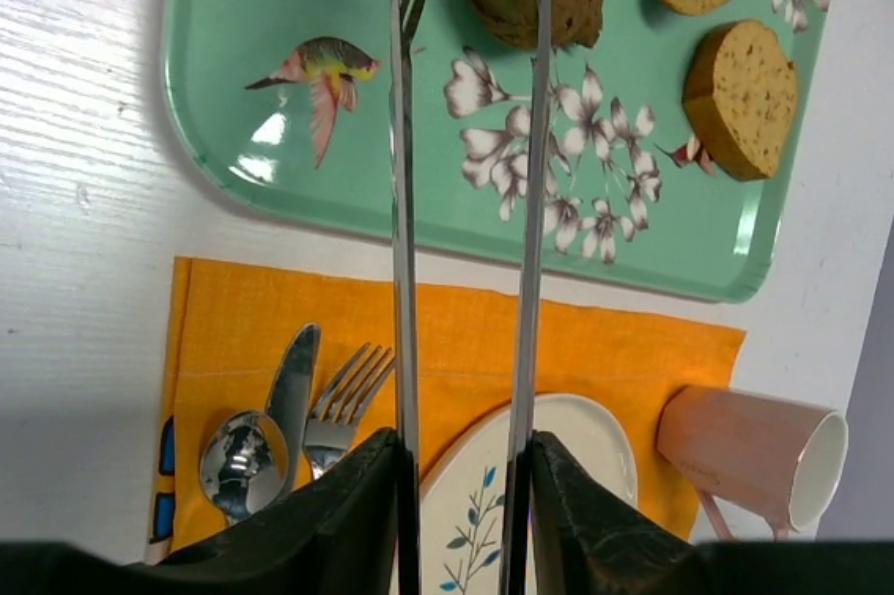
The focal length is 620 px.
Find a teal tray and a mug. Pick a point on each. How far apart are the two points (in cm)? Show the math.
Teal tray: at (696, 238), depth ≈ 44.5 cm
Mug: at (762, 454), depth ≈ 39.8 cm
Difference across the image ≈ 15.2 cm
Depth difference = 44.5 − 39.8 = 4.7 cm
Straight-line distance = √(difference across the image² + depth difference²) = √(15.2² + 4.7²) = 15.9 cm
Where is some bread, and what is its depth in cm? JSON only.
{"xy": [742, 93], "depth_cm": 40.1}
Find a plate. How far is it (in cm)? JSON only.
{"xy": [461, 490], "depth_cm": 34.0}
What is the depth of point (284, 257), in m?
0.259
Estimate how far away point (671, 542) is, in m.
0.081
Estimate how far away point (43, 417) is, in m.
0.216
